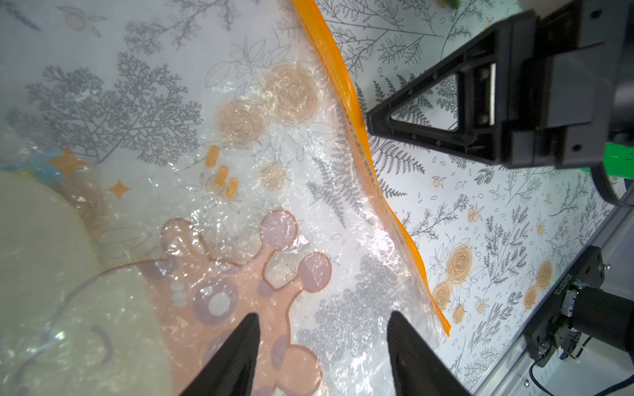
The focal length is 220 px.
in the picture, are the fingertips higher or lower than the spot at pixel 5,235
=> In the picture, the fingertips appear lower than the spot at pixel 5,235.
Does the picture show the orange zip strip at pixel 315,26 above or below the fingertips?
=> In the picture, the orange zip strip at pixel 315,26 is above the fingertips.
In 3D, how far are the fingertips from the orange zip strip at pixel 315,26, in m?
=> About 0.177 m from the orange zip strip at pixel 315,26.
